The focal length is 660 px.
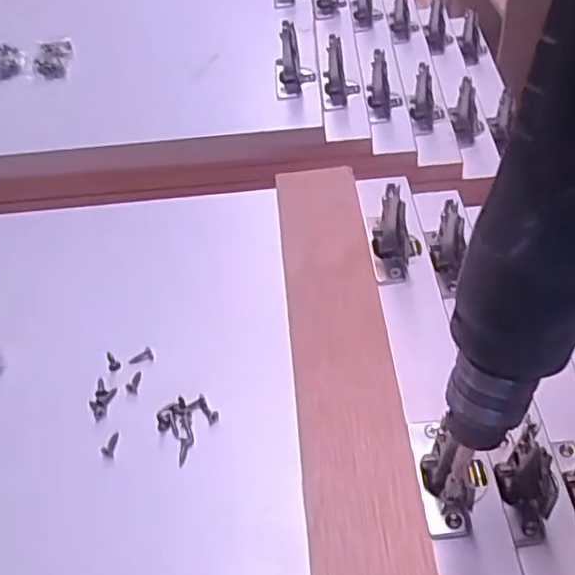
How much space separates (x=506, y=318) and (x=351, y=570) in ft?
0.525

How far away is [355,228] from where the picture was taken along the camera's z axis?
472 mm

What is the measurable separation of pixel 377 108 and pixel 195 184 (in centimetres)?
19.1

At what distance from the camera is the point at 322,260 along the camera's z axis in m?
0.456

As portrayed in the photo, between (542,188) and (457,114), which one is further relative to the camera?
(457,114)

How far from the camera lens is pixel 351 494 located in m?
0.336

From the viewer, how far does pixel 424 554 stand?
31.3cm

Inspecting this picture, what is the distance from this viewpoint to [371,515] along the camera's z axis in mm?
328

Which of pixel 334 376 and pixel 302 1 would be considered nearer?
pixel 334 376

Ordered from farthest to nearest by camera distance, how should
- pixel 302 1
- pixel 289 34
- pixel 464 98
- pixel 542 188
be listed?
pixel 302 1
pixel 464 98
pixel 289 34
pixel 542 188

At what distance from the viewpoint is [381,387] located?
37.2cm

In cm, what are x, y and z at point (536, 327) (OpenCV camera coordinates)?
(8.2, 1.3, 21.5)

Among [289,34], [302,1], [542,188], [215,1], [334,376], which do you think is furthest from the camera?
[215,1]

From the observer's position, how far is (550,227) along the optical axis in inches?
7.96

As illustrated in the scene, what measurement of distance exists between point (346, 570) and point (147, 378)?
16.9 cm

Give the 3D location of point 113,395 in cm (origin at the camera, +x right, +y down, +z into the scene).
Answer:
(-10.4, 6.5, 39.5)

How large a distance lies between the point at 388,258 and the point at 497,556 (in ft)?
0.674

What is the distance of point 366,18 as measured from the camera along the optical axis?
753 millimetres

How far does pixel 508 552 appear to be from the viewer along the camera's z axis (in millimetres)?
315

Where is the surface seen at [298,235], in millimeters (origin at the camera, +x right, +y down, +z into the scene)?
(8, -37, 476)

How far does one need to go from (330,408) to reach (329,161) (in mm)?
288

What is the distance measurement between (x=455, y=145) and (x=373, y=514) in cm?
39.4
